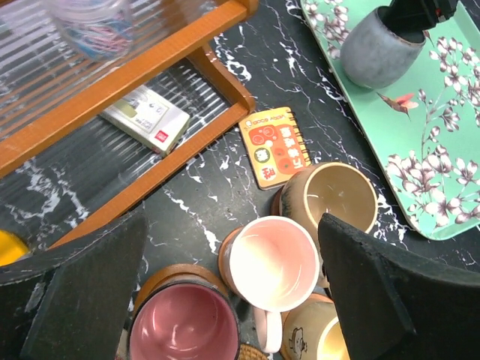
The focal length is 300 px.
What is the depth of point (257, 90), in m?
0.435
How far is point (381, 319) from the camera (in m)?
0.083
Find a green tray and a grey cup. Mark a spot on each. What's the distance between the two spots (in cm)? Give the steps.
Green tray: pixel (421, 123), depth ≈ 46.1 cm
Grey cup: pixel (377, 56), depth ≈ 38.4 cm
Gap in the image plane ≈ 12.9 cm
Depth gap = 46.1 − 38.4 = 7.7 cm
Distance = √(gap in the image plane² + depth gap²) = √(12.9² + 7.7²) = 15.0 cm
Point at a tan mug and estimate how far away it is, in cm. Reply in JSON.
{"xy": [312, 331], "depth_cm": 27.9}
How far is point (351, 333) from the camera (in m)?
0.105
